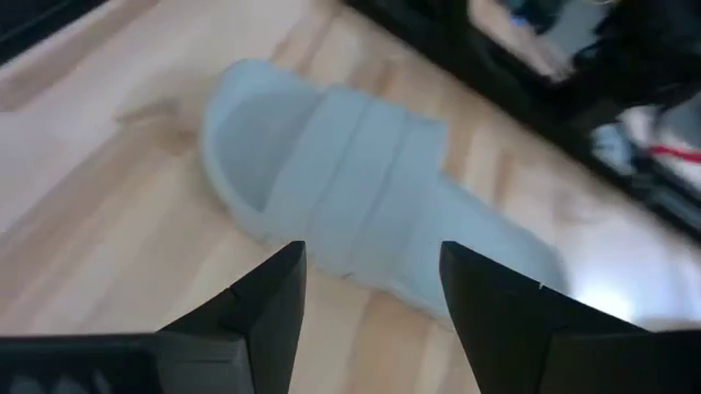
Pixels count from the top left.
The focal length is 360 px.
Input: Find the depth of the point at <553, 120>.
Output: 34.0 cm
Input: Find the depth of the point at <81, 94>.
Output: 19.2 cm
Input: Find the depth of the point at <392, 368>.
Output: 19.5 cm
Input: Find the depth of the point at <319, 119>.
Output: 18.1 cm
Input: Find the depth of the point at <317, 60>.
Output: 27.5 cm
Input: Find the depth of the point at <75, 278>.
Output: 15.6 cm
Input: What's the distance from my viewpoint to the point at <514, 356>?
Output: 6.9 cm
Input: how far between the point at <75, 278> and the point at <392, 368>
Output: 16.2 cm
